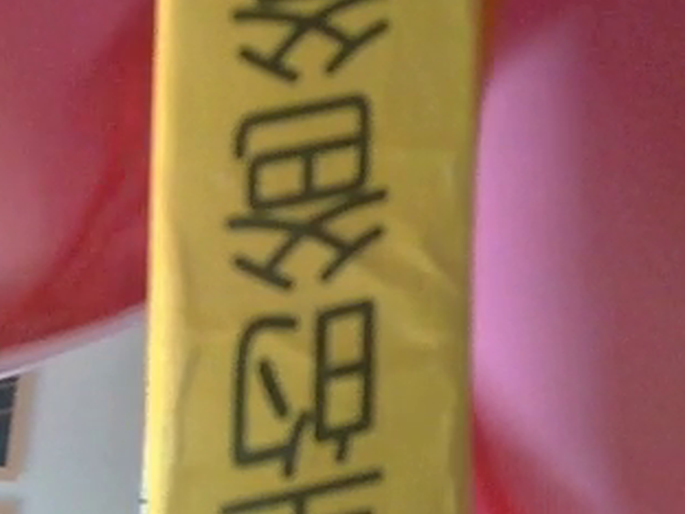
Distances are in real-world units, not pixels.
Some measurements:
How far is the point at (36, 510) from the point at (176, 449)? 0.780 metres
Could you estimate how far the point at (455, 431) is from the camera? 0.051 metres
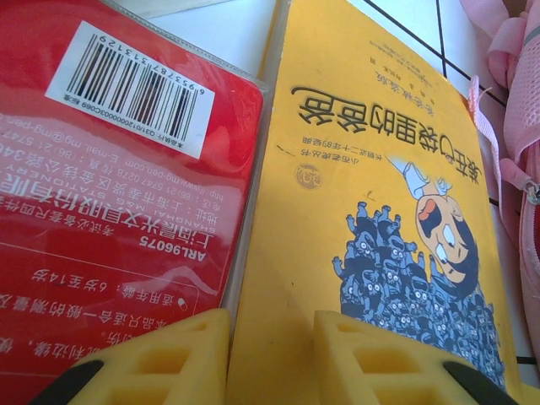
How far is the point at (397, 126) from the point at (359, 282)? 0.076 metres
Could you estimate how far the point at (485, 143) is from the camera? 0.235 metres
